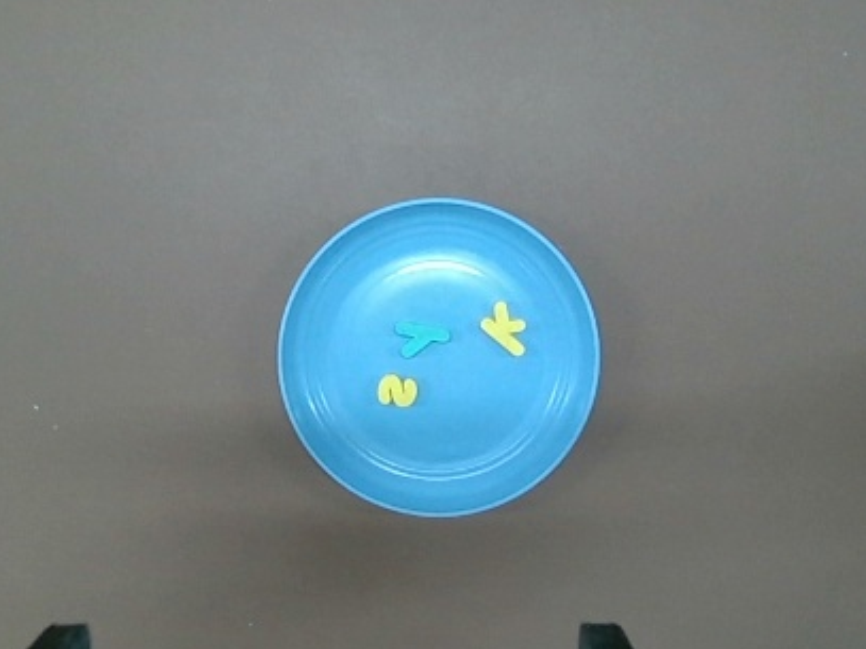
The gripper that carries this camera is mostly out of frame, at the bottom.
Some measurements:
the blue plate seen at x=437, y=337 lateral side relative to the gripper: Right
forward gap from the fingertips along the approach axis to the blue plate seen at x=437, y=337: 36.0 cm
